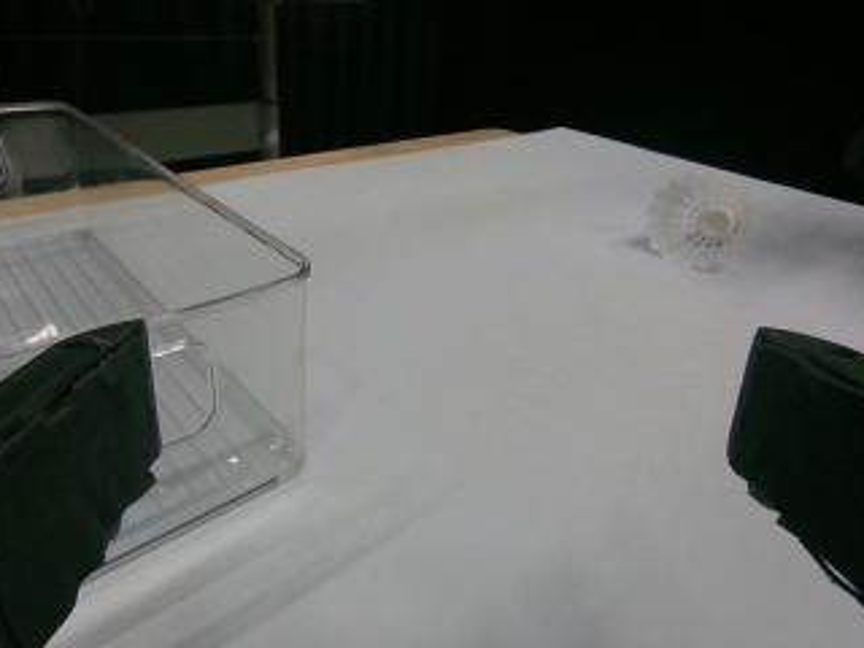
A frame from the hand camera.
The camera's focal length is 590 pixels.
Prompt: Determine whether the white plastic shuttlecock at pixel [700, 209] is wider than 3.2 cm.
Response: Yes.

Prompt: Guess how far the white plastic shuttlecock at pixel [700, 209] is from the lens.
Response: 39.2 cm.

